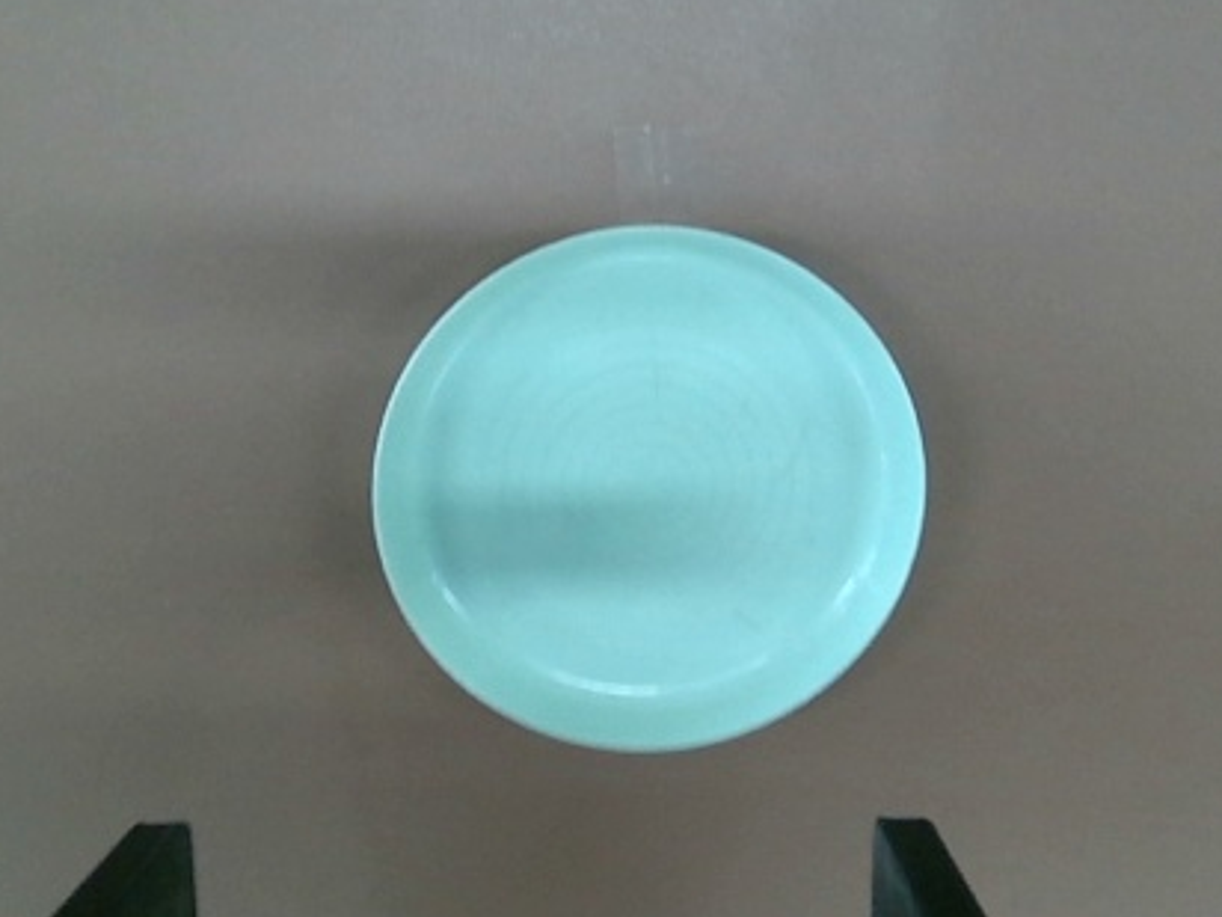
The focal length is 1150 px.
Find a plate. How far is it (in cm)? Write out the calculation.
Location: (651, 455)
Edge pixels: (375, 488), (923, 488)
Size in the image = 923 - 375 = 548 px
True size ~ 18.6 cm
Distance = focal length * true size / size in the image = 1150 * 18.6 / 548 = 39.0 cm
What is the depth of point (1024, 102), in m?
0.367
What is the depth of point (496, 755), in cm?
42.9
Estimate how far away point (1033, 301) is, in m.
0.386
